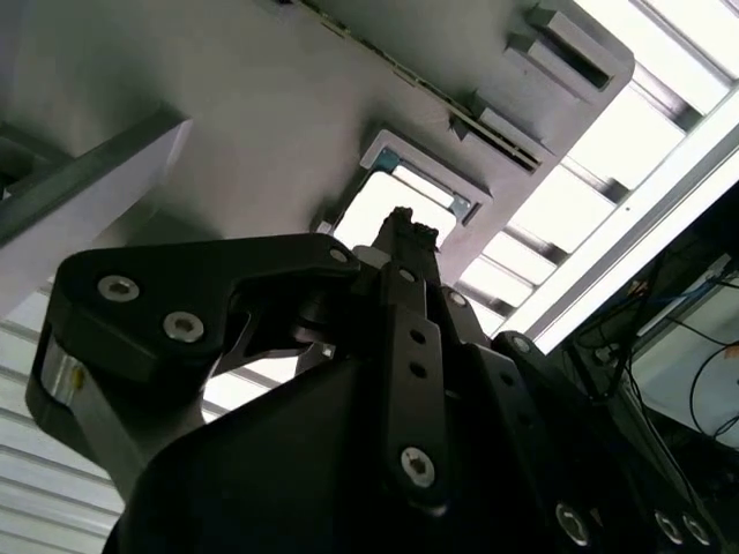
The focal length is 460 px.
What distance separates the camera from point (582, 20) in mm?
164

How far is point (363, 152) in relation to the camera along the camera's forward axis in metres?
0.197

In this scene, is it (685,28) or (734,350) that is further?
(734,350)

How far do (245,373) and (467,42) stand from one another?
0.213 meters

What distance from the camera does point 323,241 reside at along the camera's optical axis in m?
0.117

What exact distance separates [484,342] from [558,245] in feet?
0.435

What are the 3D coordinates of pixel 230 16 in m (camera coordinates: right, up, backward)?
(-0.051, 0.096, -0.169)

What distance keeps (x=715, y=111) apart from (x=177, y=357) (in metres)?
0.229

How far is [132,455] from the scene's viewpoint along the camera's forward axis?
66mm

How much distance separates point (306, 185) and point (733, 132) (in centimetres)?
18.7

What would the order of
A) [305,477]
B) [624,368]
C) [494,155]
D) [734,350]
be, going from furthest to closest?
[734,350]
[624,368]
[494,155]
[305,477]

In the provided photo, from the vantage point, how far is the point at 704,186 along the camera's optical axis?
8.21 inches

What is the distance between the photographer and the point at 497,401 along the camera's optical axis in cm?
8.5

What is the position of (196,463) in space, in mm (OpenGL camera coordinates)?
(-22, -24, -58)

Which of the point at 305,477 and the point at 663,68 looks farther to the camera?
the point at 663,68

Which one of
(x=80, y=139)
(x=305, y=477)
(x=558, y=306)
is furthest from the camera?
(x=558, y=306)

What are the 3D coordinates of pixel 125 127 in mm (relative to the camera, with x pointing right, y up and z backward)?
(-102, 62, -192)

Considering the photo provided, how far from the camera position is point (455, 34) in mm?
171

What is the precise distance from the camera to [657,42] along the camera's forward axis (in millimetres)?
177

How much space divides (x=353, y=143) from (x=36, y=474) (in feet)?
1.128

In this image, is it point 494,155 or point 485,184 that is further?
point 485,184

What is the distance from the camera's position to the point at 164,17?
170mm

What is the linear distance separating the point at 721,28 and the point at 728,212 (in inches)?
40.65
